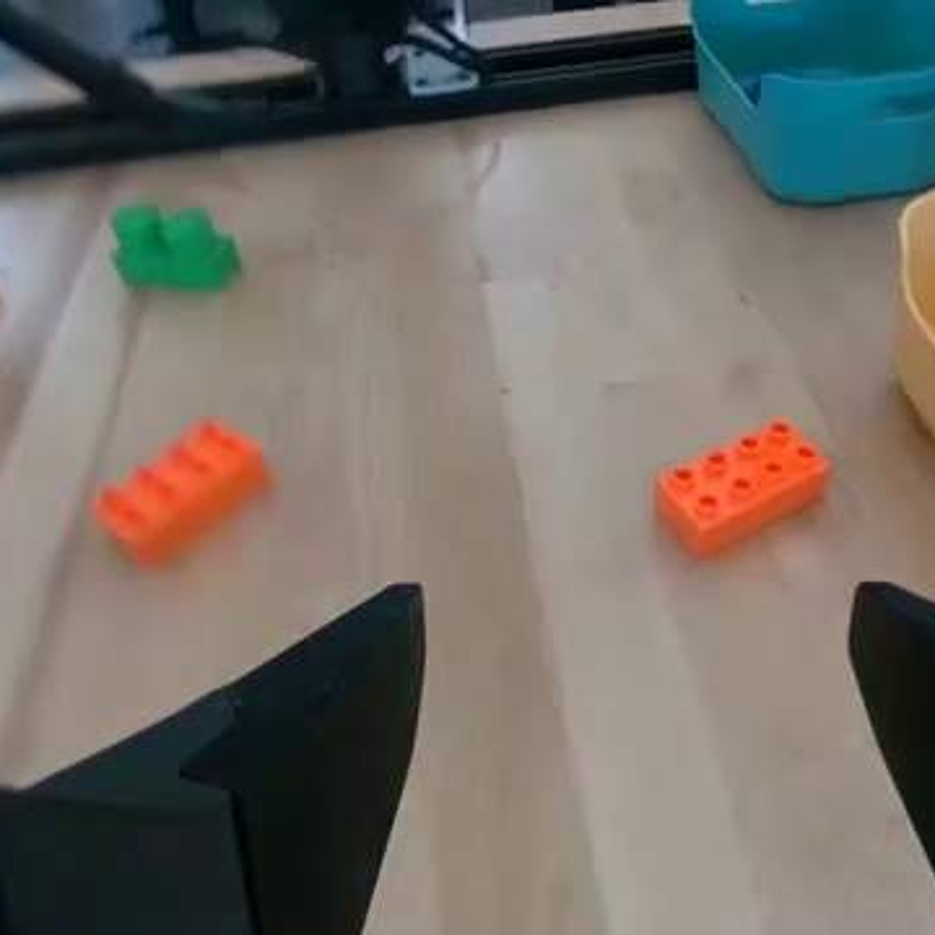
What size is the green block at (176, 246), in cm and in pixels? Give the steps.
Actual span ≈ 6.3 cm
Edges: (118, 246), (235, 246)
Span in pixels = 235 - 118 = 117 px
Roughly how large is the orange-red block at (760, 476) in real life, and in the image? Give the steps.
Actual span ≈ 6.6 cm
Edges: (668, 523), (814, 450)
Span in pixels = sqrt((814 - 668)^2 + (523 - 450)^2) = 163 px
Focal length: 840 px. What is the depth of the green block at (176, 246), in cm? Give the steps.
Distance = focal length * actual span / span in pixels = 840 * 6.3 / 117 = 45.2 cm
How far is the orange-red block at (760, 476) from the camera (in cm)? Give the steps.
Distance = focal length * actual span / span in pixels = 840 * 6.6 / 163 = 34.0 cm
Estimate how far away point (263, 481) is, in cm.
35.9
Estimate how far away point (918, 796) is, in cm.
8.9
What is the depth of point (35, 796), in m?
0.039
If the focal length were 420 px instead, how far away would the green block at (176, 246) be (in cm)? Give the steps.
Distance = focal length * actual span / span in pixels = 420 * 6.3 / 117 = 22.6 cm
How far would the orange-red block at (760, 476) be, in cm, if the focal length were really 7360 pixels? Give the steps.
Distance = focal length * actual span / span in pixels = 7360 * 6.6 / 163 = 298.0 cm
